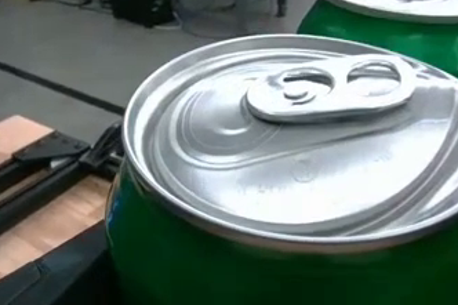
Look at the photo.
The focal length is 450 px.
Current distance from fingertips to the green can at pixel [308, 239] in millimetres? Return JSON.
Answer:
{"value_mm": 55}
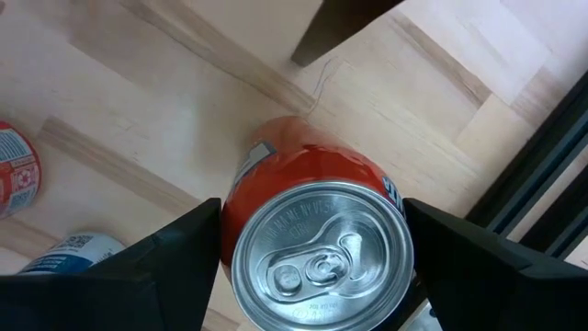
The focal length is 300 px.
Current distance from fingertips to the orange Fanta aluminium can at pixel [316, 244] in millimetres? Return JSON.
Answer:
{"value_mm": 23}
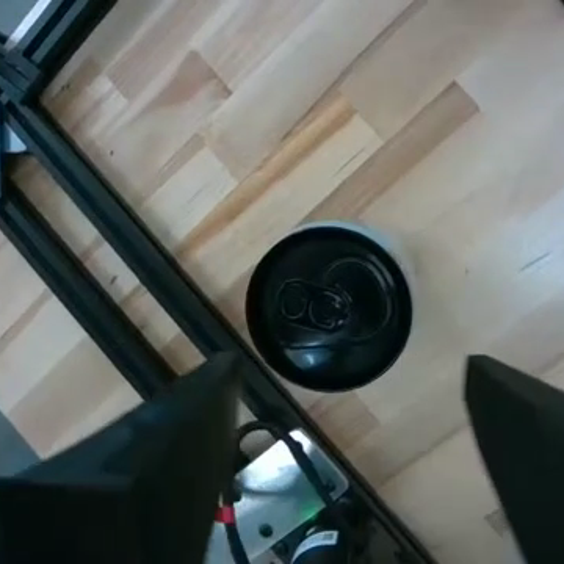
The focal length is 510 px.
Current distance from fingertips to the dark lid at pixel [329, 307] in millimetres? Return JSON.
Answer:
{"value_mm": 56}
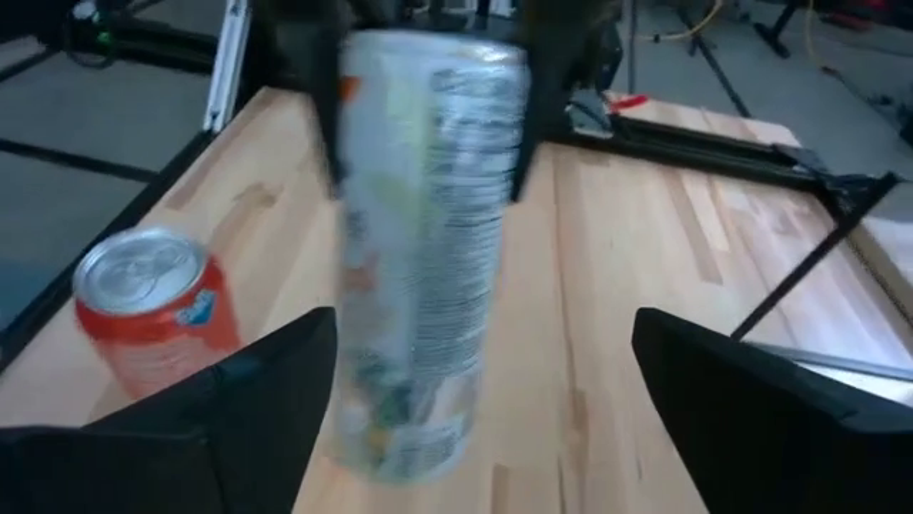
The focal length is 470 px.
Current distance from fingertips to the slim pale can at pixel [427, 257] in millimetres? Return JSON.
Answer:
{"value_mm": 42}
